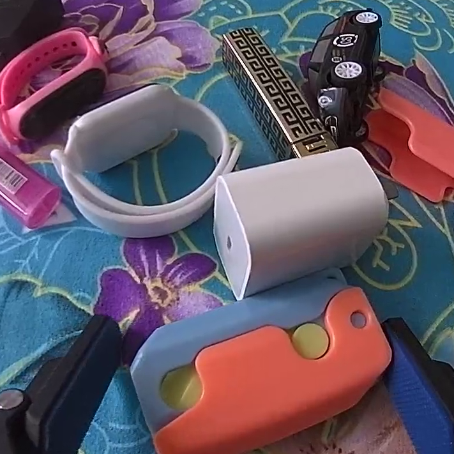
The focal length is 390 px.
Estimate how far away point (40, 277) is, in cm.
12.3
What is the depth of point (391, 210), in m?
0.143
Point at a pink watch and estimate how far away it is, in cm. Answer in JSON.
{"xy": [29, 119], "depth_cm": 14.0}
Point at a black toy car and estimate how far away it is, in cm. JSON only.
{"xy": [345, 69], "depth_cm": 13.6}
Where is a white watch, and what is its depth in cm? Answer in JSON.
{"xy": [139, 121], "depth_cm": 12.8}
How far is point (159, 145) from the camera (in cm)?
15.2
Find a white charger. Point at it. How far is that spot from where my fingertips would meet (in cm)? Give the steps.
Where the fingertips would meet: at (243, 315), depth ≈ 13.1 cm
White charger: at (288, 219), depth ≈ 9.5 cm
Ahead = object depth - fingertip depth = 9.5 - 13.1 = -3.6 cm
Right of the fingertips ≈ 1.1 cm
Down from the fingertips ≈ -3.3 cm
Straight-line distance = sqrt(ahead^2 + right^2 + down^2) = sqrt((-3.6)^2 + 1.1^2 + (-3.3)^2) = 5.0 cm
